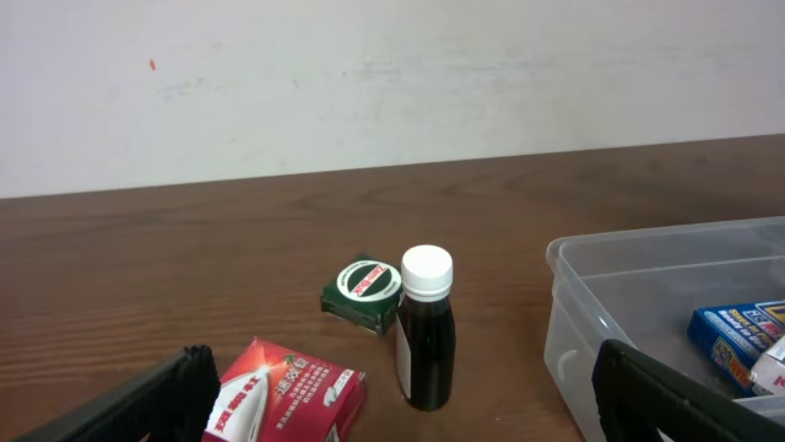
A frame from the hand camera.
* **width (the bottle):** 36 mm.
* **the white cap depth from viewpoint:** 225 mm.
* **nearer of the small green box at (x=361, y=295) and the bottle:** The bottle.
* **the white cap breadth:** 28 mm.
